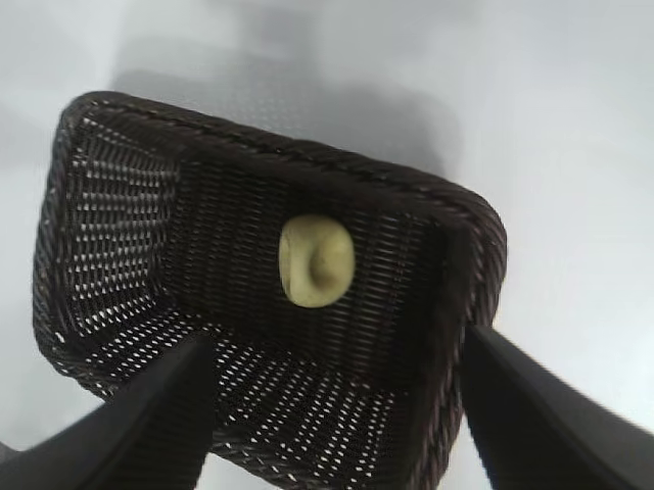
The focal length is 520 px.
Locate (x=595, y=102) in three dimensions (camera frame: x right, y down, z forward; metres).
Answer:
(0.163, -0.081, 0.326)

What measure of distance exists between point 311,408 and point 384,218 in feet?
0.434

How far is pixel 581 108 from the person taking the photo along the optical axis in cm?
32.8

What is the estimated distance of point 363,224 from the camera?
359 millimetres

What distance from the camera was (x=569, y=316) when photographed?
32.9 cm

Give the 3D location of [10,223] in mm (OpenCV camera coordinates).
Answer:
(-271, -9, 448)

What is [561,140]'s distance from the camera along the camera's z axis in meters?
0.331

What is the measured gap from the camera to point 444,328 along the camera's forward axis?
0.280 meters

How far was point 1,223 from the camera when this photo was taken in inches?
17.70

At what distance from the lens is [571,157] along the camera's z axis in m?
0.329

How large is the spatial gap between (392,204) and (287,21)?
0.166 metres

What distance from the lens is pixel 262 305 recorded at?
38.2 centimetres

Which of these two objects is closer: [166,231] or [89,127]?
[89,127]

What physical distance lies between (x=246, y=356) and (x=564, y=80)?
0.276 metres

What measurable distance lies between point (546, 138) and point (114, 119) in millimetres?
266

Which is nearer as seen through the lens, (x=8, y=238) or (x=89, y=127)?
(x=89, y=127)

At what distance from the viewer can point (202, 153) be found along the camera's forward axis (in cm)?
39.1

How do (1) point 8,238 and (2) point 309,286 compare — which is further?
(1) point 8,238

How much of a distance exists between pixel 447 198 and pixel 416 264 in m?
0.103

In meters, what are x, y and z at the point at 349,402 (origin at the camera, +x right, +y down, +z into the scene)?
(0.013, 0.110, 0.342)

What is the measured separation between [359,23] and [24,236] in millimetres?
325
